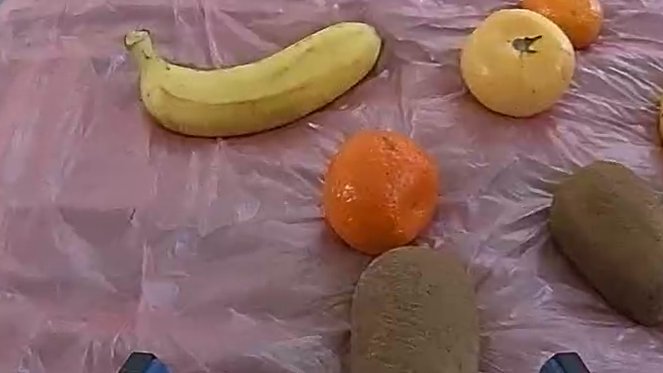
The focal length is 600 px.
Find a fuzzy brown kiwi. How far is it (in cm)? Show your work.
Location: (412, 310)
Opposite edges: (350, 351), (479, 351)
Span in pixels = 479 - 350 = 129 px
True span: about 4.1 cm
Depth = focal length * true span / span in pixels = 600 * 4.1 / 129 = 19.1 cm
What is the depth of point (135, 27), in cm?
30.7
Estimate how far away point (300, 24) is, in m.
0.303
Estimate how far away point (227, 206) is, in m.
0.241
